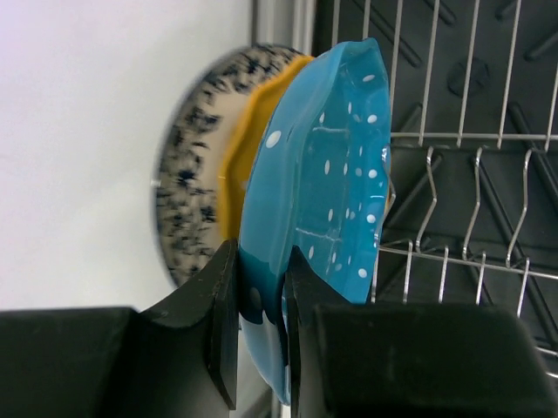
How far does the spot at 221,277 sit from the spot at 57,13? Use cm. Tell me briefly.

Somewhere around 22.9cm.

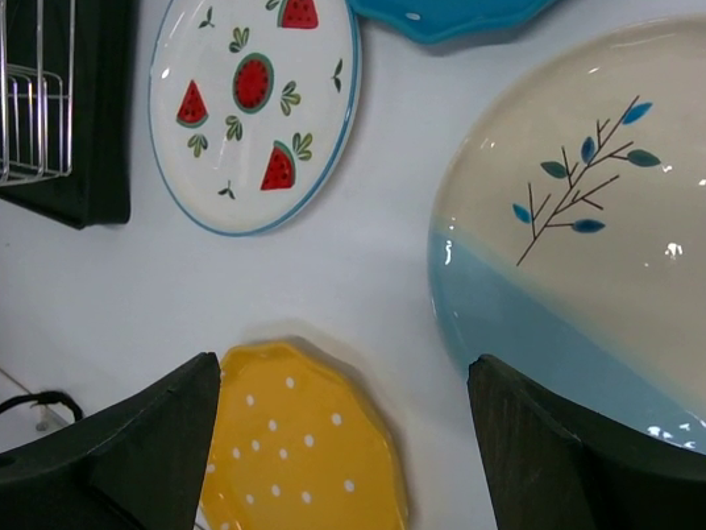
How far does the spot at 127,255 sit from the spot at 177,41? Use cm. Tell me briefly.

Somewhere around 19.8cm.

